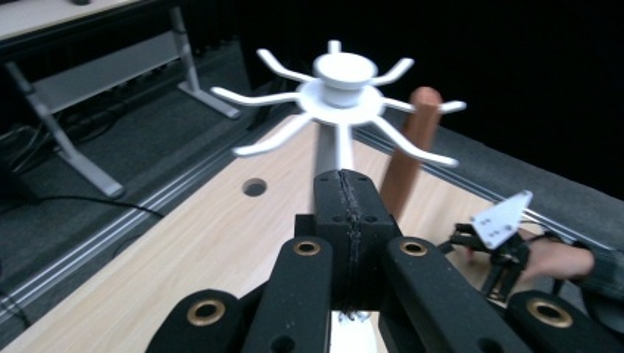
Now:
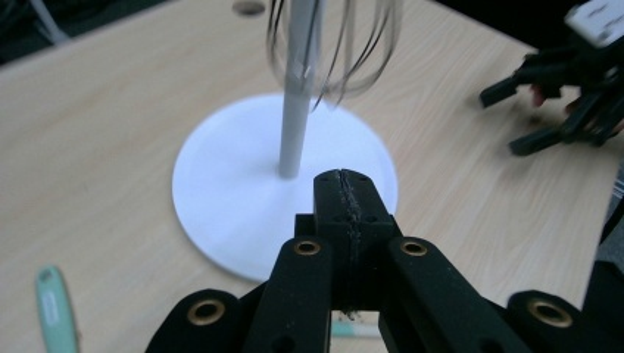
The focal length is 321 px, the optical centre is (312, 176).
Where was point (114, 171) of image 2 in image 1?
out of view
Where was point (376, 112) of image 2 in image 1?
hidden
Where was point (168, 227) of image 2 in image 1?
out of view
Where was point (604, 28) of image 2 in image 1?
[488, 237]
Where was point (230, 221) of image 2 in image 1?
out of view
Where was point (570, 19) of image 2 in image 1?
[469, 222]
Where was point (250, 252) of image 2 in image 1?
out of view
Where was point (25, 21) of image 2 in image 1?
[46, 146]
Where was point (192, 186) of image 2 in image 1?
out of view
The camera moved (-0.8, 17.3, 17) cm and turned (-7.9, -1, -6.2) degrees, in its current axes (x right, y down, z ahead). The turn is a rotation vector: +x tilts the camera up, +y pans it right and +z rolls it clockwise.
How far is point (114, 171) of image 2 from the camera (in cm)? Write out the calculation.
Same point in image 1: out of view, so can't triangulate
Depth by eye ≈ 29.6 cm
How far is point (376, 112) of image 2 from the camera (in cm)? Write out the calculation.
Same point in image 1: hidden, so can't triangulate
Depth by eye ≈ 37.8 cm
